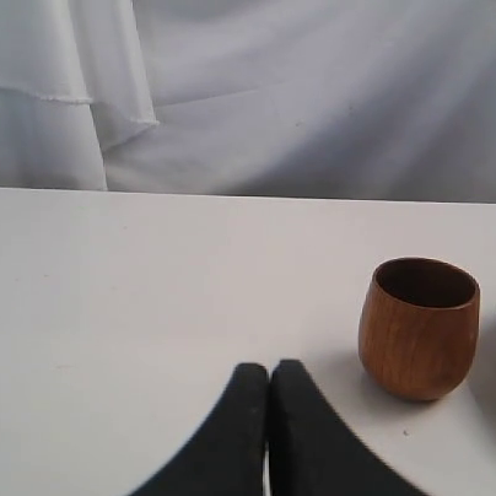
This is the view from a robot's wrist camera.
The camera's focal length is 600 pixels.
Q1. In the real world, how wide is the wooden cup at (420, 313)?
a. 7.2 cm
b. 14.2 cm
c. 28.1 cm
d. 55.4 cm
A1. a

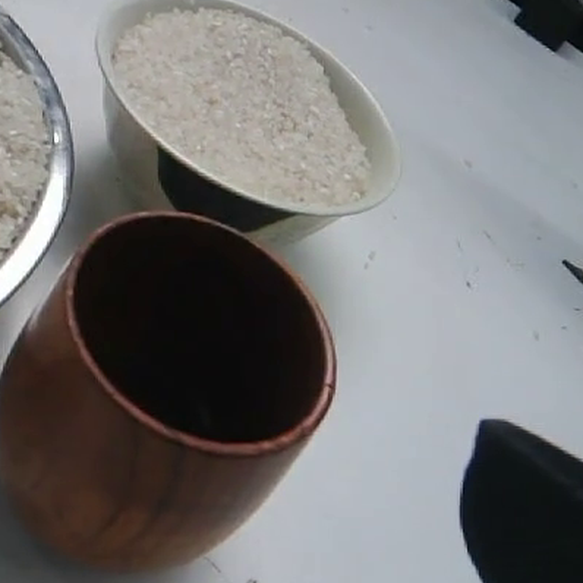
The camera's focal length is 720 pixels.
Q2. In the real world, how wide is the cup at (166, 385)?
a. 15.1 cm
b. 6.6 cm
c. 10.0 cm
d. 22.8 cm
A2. b

